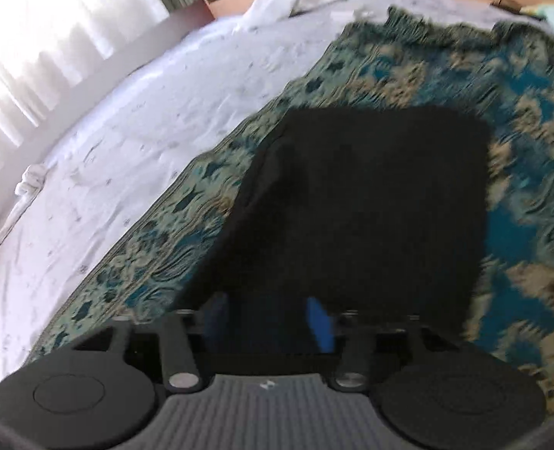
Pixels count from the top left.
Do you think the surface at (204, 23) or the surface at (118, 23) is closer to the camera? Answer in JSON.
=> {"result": "surface at (118, 23)"}
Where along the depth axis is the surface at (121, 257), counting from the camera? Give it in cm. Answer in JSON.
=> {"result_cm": 27.8}
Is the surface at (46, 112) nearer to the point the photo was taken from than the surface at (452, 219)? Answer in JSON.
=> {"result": false}
